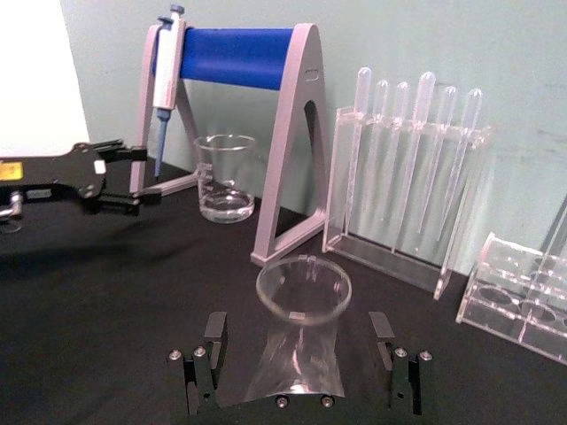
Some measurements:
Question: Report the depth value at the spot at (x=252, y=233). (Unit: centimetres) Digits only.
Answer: 51.2

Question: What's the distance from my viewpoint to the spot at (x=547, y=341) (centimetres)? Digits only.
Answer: 32.7

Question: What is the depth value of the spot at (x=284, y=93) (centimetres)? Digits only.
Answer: 38.8

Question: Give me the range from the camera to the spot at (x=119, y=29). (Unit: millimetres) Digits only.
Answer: 753

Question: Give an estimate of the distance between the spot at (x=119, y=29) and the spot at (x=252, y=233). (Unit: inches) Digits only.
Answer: 22.9

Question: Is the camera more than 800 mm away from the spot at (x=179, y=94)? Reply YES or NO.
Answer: NO

